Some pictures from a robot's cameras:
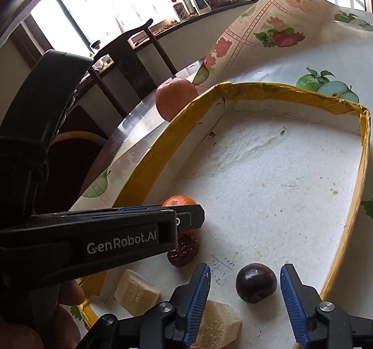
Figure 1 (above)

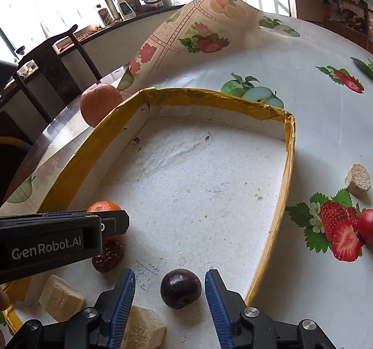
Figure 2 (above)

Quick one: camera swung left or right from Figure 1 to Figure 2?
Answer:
right
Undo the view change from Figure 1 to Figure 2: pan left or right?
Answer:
left
